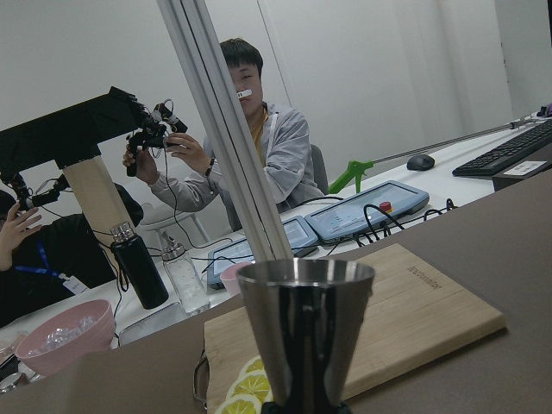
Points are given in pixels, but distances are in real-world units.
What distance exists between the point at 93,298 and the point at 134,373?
2.470 feet

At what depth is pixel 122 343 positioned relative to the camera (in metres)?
0.833

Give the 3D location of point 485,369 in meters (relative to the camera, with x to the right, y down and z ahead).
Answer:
(0.200, 0.153, 0.382)

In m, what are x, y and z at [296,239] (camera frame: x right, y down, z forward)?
(0.051, 0.078, 1.040)

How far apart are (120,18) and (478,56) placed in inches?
78.48

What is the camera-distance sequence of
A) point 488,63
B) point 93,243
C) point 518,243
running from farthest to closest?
point 488,63, point 93,243, point 518,243

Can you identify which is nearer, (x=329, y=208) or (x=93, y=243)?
(x=329, y=208)

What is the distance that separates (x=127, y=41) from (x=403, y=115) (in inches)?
71.08

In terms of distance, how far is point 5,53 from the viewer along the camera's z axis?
217.9 cm

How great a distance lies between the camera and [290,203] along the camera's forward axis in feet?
4.767

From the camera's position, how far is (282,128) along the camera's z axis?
146.4cm

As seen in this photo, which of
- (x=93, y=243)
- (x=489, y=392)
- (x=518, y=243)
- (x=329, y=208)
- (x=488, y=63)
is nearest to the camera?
(x=489, y=392)

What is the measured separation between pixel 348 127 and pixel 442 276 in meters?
2.272

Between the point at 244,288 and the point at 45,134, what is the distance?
119.6cm

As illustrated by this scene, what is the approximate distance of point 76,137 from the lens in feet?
3.728

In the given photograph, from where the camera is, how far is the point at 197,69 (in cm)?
57.0

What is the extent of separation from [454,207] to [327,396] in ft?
2.485

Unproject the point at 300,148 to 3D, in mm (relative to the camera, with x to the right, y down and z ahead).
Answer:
(87, -220, 1455)

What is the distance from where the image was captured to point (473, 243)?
0.600 metres

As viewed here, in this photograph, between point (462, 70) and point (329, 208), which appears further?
point (462, 70)

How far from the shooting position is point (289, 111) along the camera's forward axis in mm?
1526

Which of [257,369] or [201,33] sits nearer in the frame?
[257,369]

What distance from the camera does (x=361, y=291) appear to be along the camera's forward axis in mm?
125
